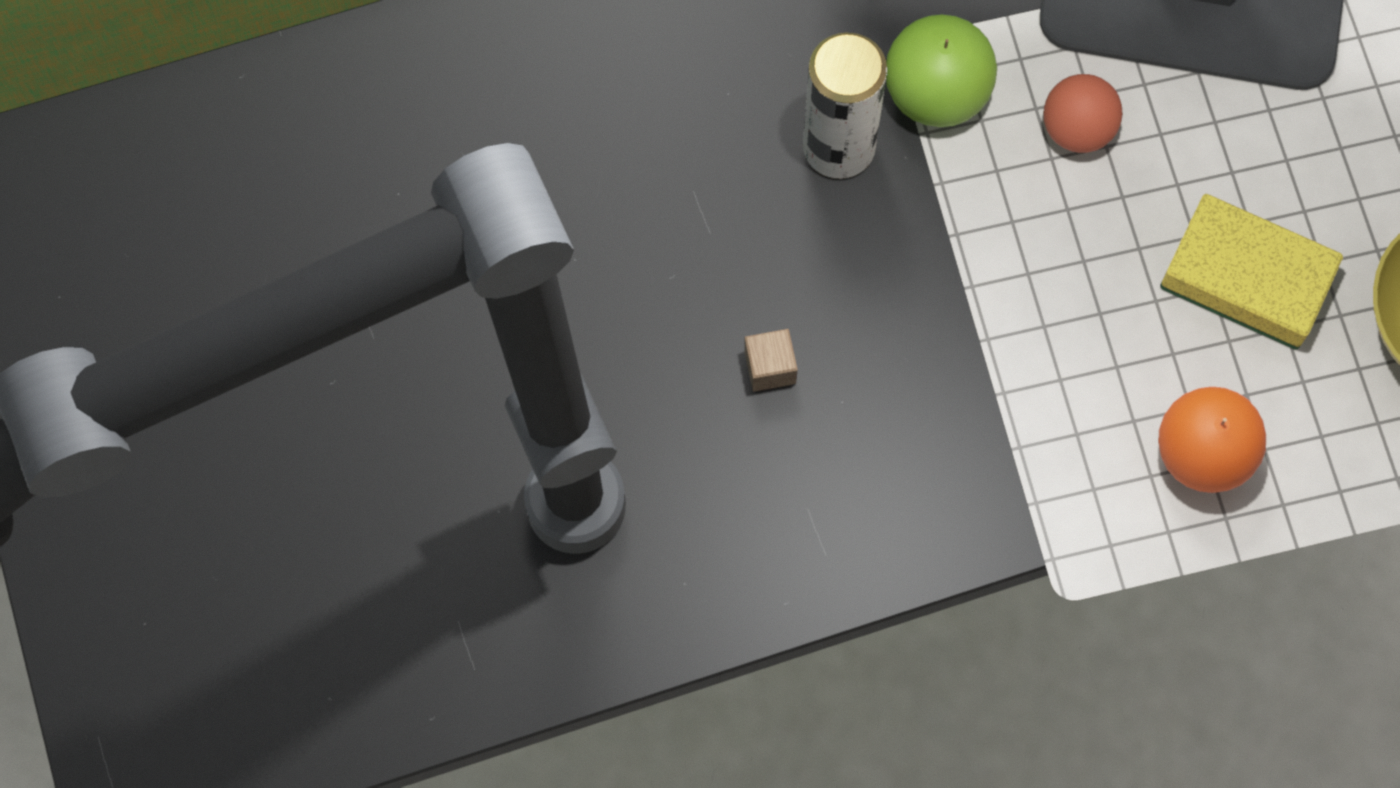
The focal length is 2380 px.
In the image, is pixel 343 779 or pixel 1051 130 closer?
pixel 343 779

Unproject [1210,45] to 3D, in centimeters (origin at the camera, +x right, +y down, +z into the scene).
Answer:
(37.7, -25.7, 175.4)

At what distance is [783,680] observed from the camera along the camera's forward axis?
2422 mm

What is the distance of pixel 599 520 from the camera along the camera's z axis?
161.4cm

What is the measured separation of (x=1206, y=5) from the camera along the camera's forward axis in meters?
1.76

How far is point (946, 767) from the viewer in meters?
2.39

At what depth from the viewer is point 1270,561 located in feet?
8.06

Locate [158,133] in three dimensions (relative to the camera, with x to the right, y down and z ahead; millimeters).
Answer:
(-399, -192, 1749)

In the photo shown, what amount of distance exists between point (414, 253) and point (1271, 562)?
151.8 centimetres

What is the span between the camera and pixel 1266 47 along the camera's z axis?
1.75 metres

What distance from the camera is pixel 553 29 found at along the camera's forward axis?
1.77m

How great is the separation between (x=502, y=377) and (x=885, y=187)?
0.31 metres

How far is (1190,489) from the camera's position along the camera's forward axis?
5.427 feet

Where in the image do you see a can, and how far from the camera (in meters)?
(843,104), 1.612 meters

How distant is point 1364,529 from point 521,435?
59.9cm

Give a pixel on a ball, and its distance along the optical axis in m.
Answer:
[1082, 113], 1.689 m

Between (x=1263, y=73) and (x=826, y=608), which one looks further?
(x=1263, y=73)

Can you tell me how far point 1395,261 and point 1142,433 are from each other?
0.22 metres
